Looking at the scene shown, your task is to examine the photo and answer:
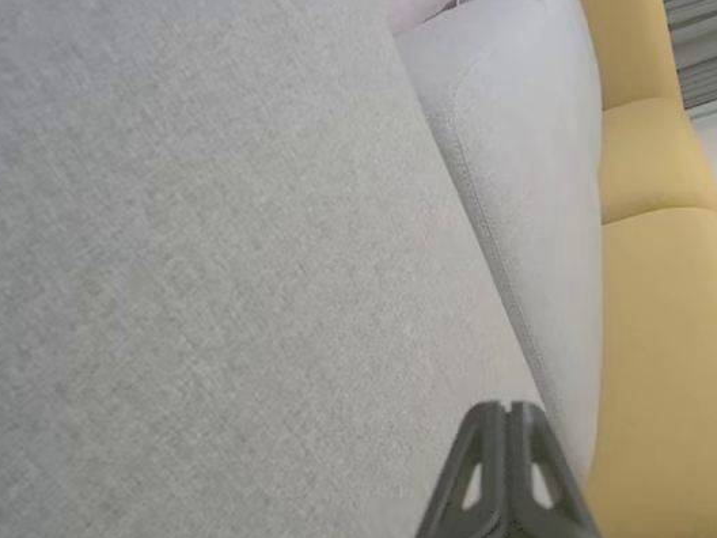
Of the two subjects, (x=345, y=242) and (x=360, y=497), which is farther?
(x=345, y=242)

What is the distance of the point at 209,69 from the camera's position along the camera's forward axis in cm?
24.6

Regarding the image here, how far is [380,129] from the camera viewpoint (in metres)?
0.378

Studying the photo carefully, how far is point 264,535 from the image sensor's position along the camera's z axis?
8.22 inches

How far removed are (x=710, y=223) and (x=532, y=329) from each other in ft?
3.152

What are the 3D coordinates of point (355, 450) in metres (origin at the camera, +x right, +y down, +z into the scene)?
(-0.001, 0.070, 0.258)

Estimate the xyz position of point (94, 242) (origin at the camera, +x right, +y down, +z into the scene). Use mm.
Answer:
(-66, -6, 187)

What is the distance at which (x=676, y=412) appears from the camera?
2.973 ft

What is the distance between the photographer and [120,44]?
0.213m

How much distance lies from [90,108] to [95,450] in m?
0.090

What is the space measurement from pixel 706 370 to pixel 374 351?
870 millimetres

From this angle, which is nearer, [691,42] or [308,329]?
[308,329]

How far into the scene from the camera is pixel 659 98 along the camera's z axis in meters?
2.433

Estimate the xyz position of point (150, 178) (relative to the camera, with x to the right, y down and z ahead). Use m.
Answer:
(-0.058, -0.025, 0.207)

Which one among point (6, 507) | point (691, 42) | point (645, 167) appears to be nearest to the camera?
point (6, 507)

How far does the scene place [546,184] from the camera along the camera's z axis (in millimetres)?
936

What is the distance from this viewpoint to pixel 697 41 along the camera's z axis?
3.203 meters

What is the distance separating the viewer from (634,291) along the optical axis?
1.255 metres

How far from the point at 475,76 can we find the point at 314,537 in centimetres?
62.0

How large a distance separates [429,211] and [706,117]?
3.083m

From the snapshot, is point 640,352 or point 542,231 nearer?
point 542,231

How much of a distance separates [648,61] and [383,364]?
252.4 cm

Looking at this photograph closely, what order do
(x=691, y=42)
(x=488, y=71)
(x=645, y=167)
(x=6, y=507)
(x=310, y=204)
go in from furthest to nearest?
1. (x=691, y=42)
2. (x=645, y=167)
3. (x=488, y=71)
4. (x=310, y=204)
5. (x=6, y=507)
